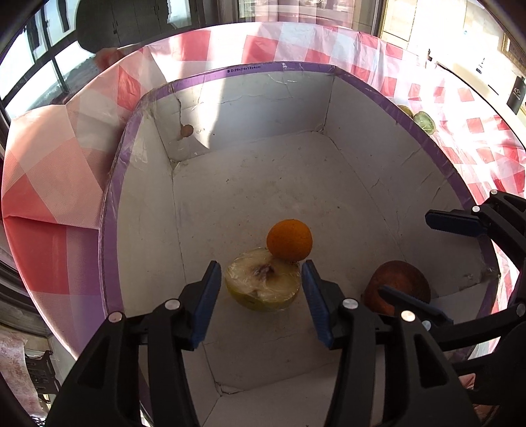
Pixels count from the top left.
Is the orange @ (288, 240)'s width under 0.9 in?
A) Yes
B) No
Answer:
B
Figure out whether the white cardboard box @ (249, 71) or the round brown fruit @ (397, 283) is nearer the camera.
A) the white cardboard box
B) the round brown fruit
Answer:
B
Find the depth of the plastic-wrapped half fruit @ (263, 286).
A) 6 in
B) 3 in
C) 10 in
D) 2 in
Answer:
A
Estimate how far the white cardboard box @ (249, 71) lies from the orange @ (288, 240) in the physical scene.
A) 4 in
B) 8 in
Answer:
B
